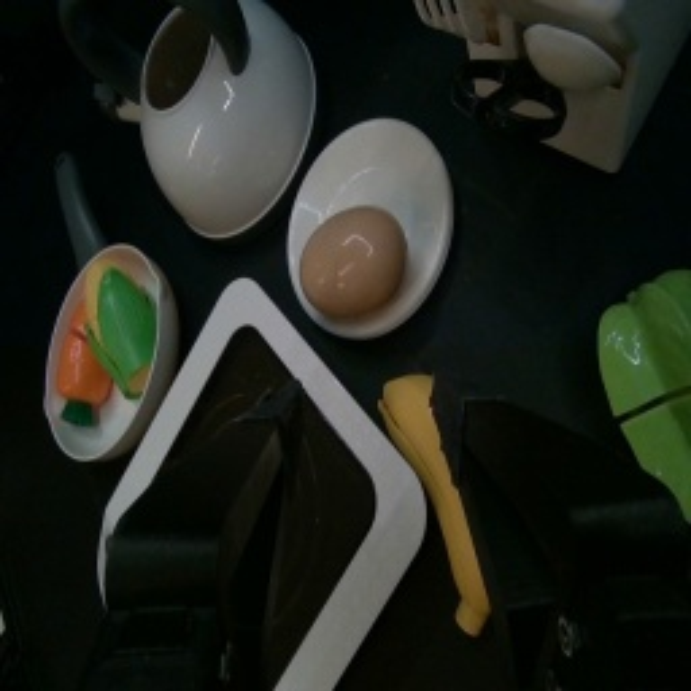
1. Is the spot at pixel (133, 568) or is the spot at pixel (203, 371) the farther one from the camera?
spot at pixel (203, 371)
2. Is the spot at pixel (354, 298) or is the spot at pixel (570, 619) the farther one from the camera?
spot at pixel (354, 298)
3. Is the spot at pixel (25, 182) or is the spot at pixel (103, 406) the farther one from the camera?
spot at pixel (25, 182)
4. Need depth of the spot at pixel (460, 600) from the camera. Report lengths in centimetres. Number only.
18.6
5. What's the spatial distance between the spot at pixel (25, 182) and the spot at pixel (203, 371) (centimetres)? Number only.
37.1
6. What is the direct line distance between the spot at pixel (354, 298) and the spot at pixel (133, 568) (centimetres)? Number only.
15.4
